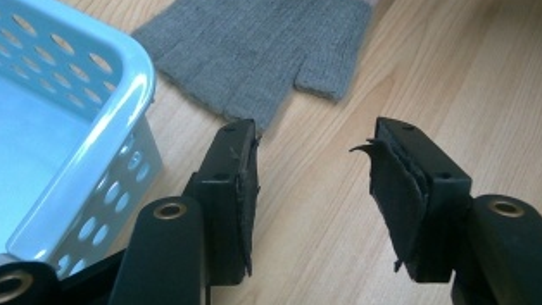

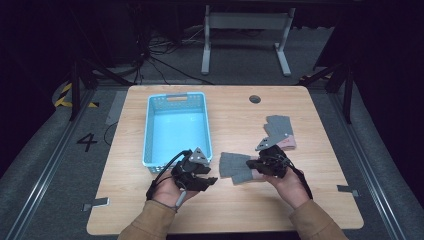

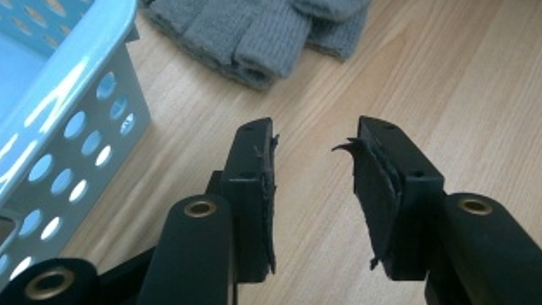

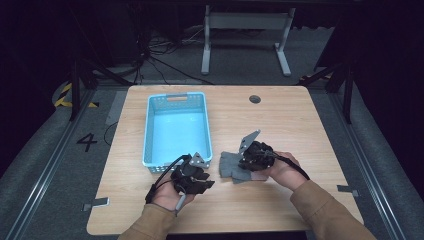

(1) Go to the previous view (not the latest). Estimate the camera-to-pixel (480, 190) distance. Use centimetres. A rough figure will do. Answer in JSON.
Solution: {"estimate_cm": 17}
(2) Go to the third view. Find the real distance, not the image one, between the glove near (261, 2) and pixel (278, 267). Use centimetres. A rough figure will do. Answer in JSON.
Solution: {"estimate_cm": 13}
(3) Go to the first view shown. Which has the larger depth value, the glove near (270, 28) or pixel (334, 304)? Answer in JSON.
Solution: {"estimate": "glove near (270, 28)"}
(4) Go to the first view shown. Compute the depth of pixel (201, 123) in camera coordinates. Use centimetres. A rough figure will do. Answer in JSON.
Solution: {"estimate_cm": 20}
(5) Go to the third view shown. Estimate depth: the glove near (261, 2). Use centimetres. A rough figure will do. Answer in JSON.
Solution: {"estimate_cm": 19}
